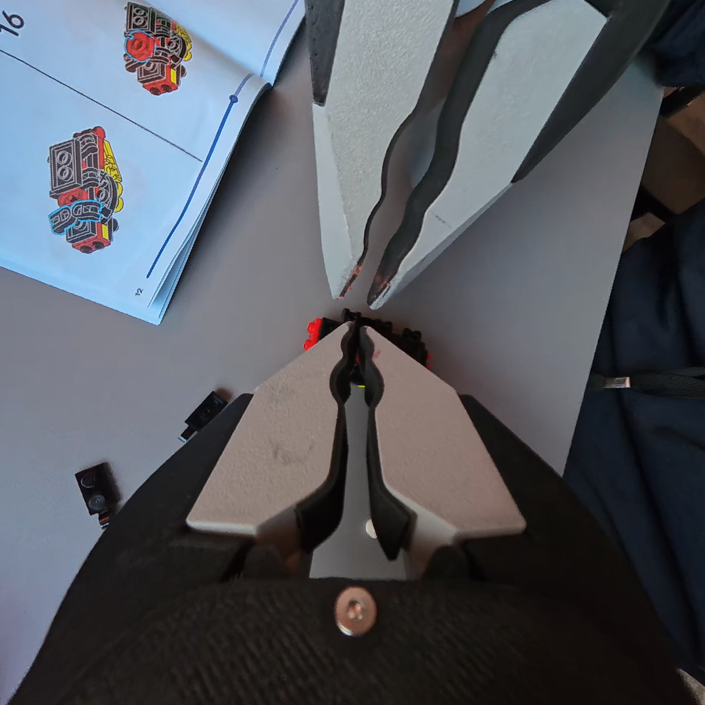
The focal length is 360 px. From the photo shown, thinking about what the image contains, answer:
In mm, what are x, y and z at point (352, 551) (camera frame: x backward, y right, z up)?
(-162, 0, -92)

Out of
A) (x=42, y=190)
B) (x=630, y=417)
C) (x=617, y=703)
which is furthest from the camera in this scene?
(x=630, y=417)

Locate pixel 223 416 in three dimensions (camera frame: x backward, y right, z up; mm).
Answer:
(-88, -32, -16)

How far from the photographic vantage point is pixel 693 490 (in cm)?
20.4

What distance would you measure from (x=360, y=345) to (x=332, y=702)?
96 mm

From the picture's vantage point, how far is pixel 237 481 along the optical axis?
72 mm

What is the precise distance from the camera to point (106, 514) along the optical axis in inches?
5.05

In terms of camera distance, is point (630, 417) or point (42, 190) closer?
point (42, 190)

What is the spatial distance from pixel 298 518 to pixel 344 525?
0.353 ft

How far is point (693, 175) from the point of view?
15.32 inches

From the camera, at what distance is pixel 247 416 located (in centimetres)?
8.9

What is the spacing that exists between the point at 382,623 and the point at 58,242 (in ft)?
0.519

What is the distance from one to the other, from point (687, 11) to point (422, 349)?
1.102ft

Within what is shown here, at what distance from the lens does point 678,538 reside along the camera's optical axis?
20.9cm

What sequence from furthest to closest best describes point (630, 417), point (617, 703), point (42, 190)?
point (630, 417) > point (42, 190) > point (617, 703)

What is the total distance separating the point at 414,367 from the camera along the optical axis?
106mm

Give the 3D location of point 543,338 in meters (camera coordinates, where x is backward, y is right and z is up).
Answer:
(-0.223, 0.121, 0.008)

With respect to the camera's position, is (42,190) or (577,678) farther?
(42,190)

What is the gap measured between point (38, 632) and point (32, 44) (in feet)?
0.654

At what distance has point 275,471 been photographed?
0.074 m

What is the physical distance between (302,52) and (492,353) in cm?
18.9

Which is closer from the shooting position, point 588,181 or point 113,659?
point 113,659

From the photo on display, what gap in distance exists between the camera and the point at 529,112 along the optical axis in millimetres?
101
